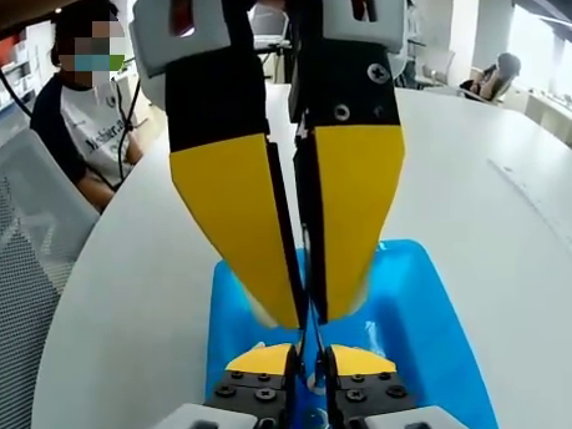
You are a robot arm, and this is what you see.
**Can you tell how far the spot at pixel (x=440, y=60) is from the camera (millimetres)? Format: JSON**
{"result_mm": 2597}

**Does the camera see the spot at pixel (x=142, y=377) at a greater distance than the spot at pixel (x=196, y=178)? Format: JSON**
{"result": true}

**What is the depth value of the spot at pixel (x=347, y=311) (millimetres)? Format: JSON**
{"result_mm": 61}

